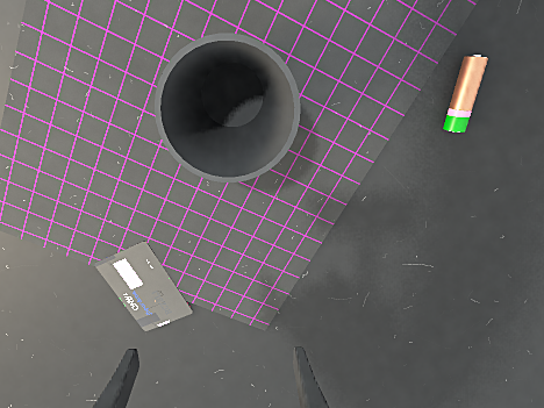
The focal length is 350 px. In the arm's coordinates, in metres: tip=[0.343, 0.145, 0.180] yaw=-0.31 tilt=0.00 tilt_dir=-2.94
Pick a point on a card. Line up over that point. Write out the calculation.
Card: at (144, 286)
Spot straight below the gripper: (231, 181)
Gap right in the picture ≈ -0.081 m
Gap up in the picture ≈ -0.101 m
Picture right, in the arm's axes = (cos(yaw), sin(yaw)) = (cos(-0.31), sin(-0.31)) = (0.952, -0.305)
Picture up, in the arm's axes = (-sin(yaw), cos(yaw)) = (0.305, 0.952)
Move = gap right * picture right + gap up * picture up = -0.081 * (0.952, -0.305) + (-0.101) * (0.305, 0.952) = (-0.108, -0.071) m
Target = tip + move = (0.343, 0.145) + (-0.108, -0.071) = (0.235, 0.074) m
Distance to move = sqrt((-0.108)^2 + (-0.071)^2) = 0.129 m
Lined up before moving (within 0.02 m)? 0.129 >= 0.02, so no
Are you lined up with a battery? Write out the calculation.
Battery: at (465, 93)
Spot straight below the gripper: (231, 181)
Gap right in the picture ≈ 0.163 m
Gap up in the picture ≈ 0.066 m
Picture right, in the arm's axes = (cos(yaw), sin(yaw)) = (cos(-0.31), sin(-0.31)) = (0.952, -0.305)
Picture up, in the arm's axes = (-sin(yaw), cos(yaw)) = (0.305, 0.952)
Move = gap right * picture right + gap up * picture up = 0.163 * (0.952, -0.305) + 0.066 * (0.305, 0.952) = (0.175, 0.013) m
Target = tip + move = (0.343, 0.145) + (0.175, 0.013) = (0.518, 0.158) m
Distance to move = sqrt(0.175^2 + 0.013^2) = 0.175 m
Lined up (within 0.02 m)? 0.175 >= 0.02, so no
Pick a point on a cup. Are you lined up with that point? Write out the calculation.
Cup: at (227, 107)
Spot straight below the gripper: (231, 181)
Gap right in the picture ≈ -0.002 m
Gap up in the picture ≈ 0.057 m
Picture right, in the arm's axes = (cos(yaw), sin(yaw)) = (cos(-0.31), sin(-0.31)) = (0.952, -0.305)
Picture up, in the arm's axes = (-sin(yaw), cos(yaw)) = (0.305, 0.952)
Move = gap right * picture right + gap up * picture up = -0.002 * (0.952, -0.305) + 0.057 * (0.305, 0.952) = (0.015, 0.055) m
Target = tip + move = (0.343, 0.145) + (0.015, 0.055) = (0.358, 0.200) m
Distance to move = sqrt(0.015^2 + 0.055^2) = 0.057 m
Lined up (within 0.02 m)? 0.057 >= 0.02, so no
